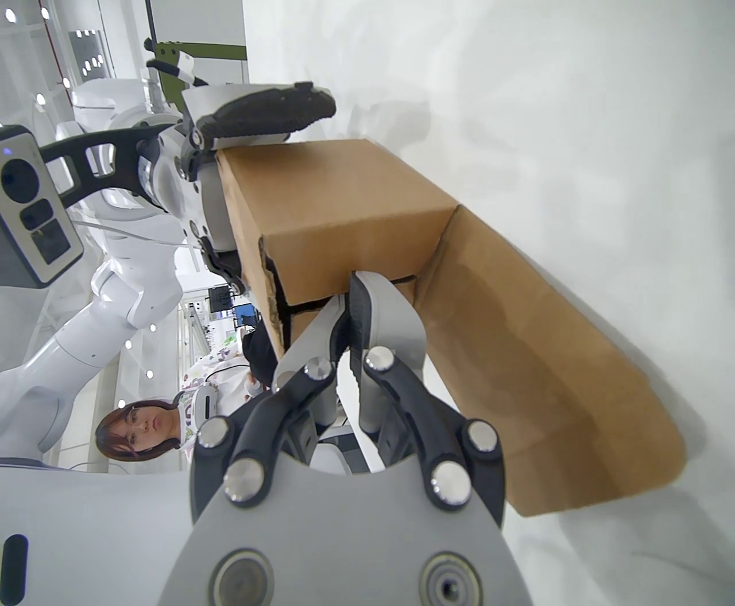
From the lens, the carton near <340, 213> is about 9.8 centimetres away.
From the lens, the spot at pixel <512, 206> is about 8.8 centimetres away.
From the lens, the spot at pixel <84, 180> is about 14.9 centimetres away.
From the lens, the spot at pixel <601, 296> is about 6.9 centimetres away.
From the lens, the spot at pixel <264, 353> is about 63.5 centimetres away.
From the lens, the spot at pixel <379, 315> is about 9.2 centimetres away.
